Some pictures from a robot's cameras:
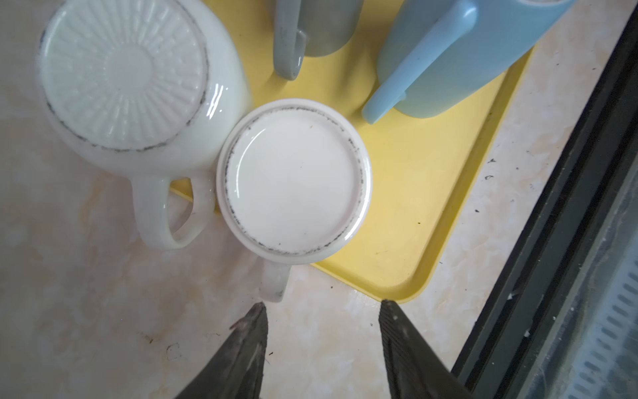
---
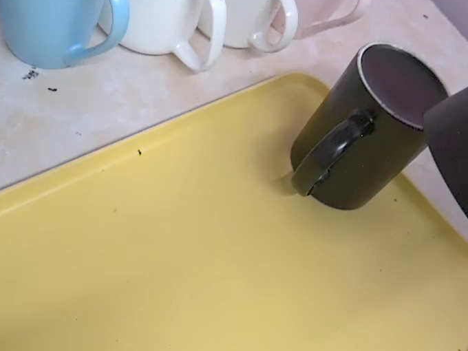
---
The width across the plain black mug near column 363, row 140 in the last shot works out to 72 millimetres.
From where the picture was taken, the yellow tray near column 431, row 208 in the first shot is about 199 millimetres away.
